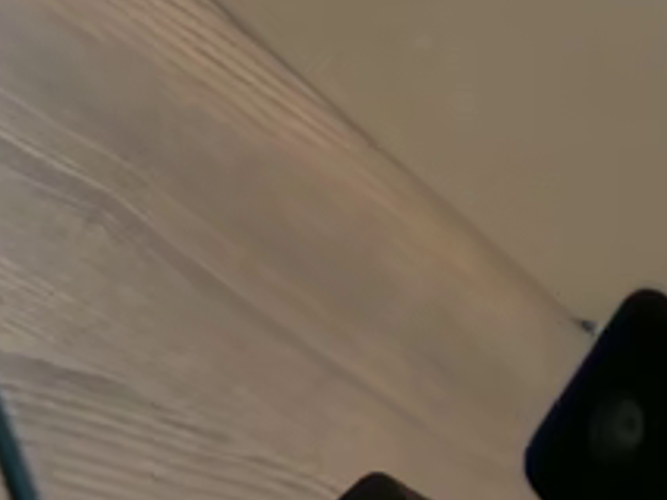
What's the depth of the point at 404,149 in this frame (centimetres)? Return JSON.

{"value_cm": 81.8}

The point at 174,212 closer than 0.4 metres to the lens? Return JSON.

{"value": false}

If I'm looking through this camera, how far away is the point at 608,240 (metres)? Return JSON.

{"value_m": 0.880}

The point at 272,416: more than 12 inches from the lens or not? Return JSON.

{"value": true}

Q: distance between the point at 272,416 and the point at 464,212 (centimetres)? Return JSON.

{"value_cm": 27.9}

